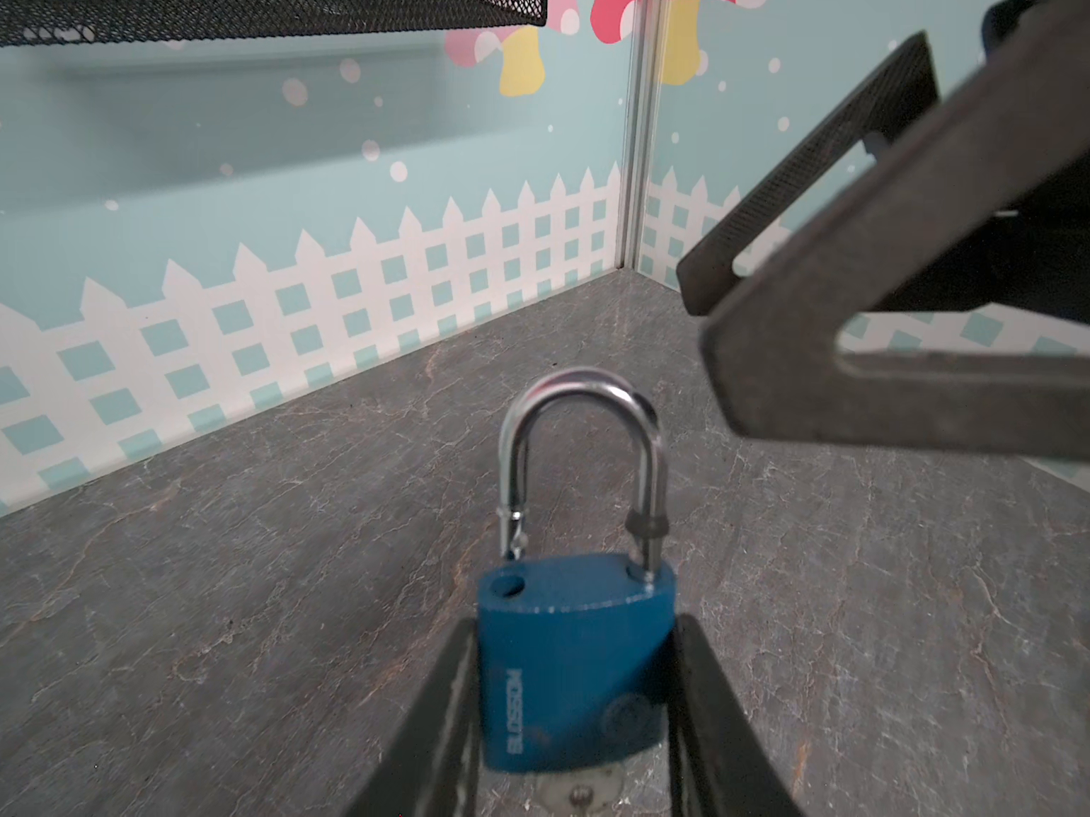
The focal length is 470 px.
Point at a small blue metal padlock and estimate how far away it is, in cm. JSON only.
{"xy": [577, 617], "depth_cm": 8.3}
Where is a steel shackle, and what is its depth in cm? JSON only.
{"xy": [595, 385], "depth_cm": 9.0}
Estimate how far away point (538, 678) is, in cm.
8.4
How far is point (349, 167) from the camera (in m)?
0.523
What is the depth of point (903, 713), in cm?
31.3
